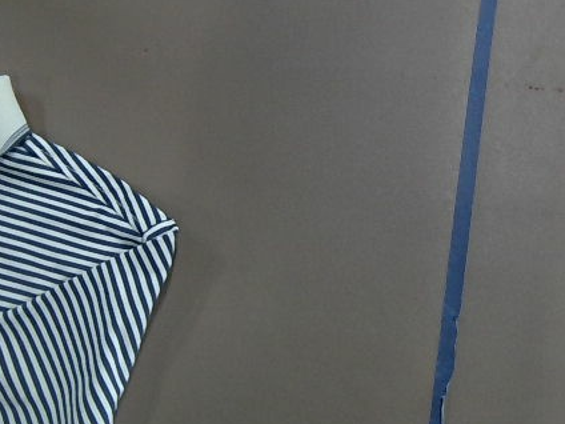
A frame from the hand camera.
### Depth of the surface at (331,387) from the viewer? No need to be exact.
Close to 0.34 meters.

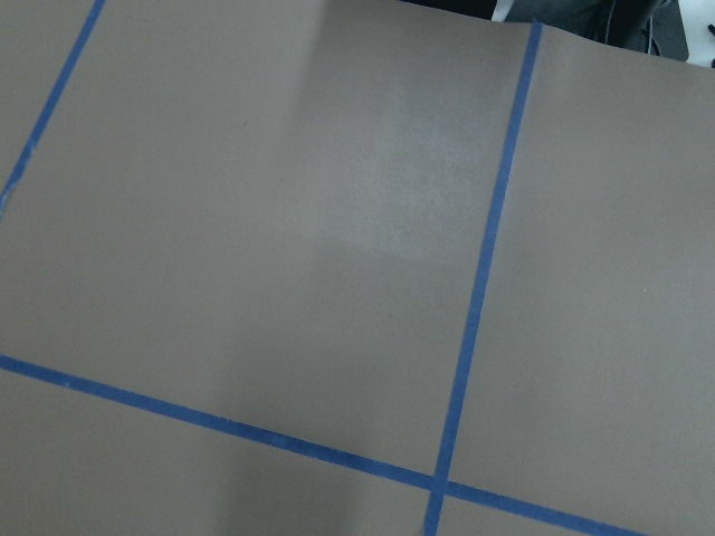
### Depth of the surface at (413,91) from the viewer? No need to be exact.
Close to 0.46 meters.

